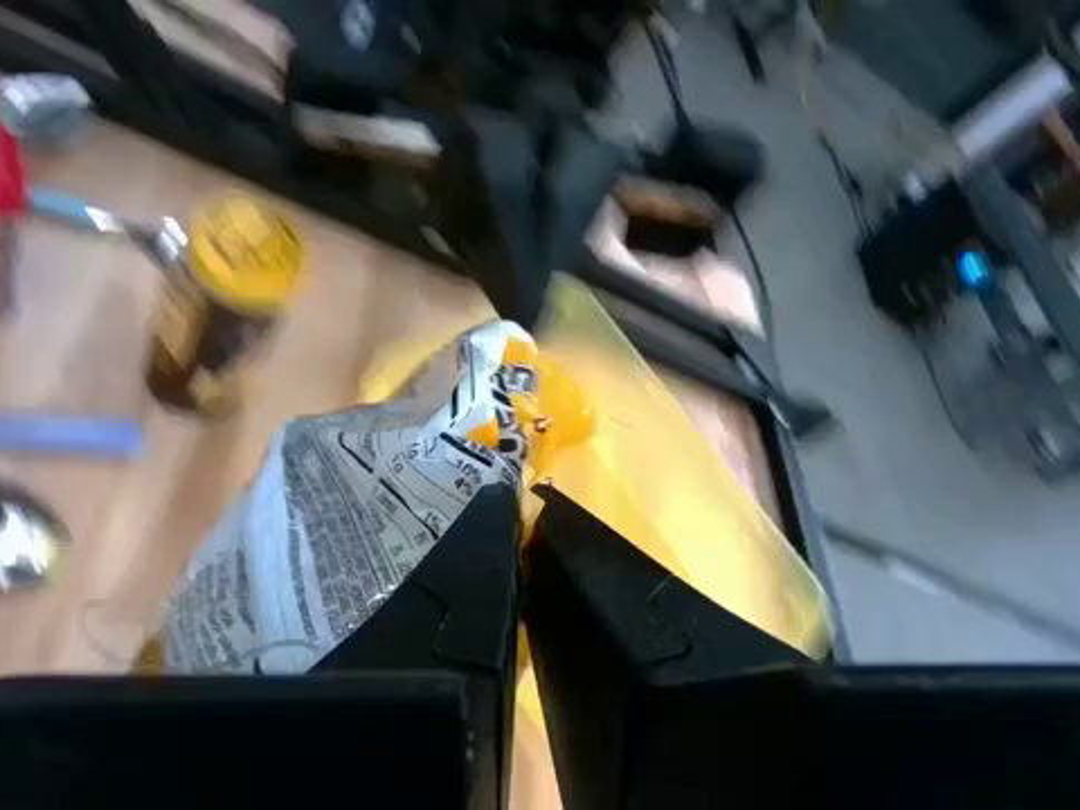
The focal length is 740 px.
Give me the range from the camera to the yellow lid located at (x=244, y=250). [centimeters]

It's roughly 28.9 cm from the lens.

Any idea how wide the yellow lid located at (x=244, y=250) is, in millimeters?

It's about 44 mm across.

